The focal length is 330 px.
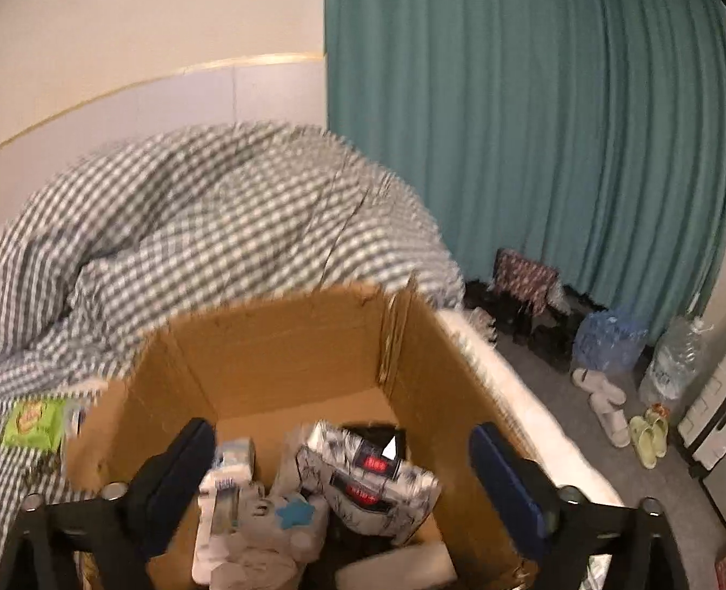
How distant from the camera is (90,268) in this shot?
34.1 cm

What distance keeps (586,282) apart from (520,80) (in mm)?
1327

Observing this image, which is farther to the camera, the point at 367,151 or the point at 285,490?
the point at 367,151

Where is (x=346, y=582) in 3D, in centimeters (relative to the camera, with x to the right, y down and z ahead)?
(-0.7, 17.3, 14.7)

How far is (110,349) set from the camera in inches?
15.85

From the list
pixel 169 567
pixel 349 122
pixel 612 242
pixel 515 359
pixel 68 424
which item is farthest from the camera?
pixel 612 242

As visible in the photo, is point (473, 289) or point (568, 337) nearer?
point (568, 337)

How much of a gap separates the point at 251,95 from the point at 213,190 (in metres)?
0.835

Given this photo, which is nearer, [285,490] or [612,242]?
[285,490]

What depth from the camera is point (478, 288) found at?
1.729 meters

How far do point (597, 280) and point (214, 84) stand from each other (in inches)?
89.47

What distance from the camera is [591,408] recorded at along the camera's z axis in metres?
1.086

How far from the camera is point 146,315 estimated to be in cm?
36.0

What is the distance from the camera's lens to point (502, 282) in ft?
5.716

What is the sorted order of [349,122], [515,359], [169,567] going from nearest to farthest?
[169,567] < [349,122] < [515,359]

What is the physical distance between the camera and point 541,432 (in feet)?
1.054

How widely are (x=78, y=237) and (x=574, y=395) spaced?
1.597m

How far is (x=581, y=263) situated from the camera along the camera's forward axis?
6.115 feet

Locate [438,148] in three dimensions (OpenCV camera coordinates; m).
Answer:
(0.336, -0.652, 1.361)

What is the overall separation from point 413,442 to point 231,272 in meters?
0.282

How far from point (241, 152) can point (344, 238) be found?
21.3cm

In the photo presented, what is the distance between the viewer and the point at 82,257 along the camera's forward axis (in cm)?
32.9

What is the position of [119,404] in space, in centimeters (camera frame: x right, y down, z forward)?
(-18.1, 7.8, 19.0)
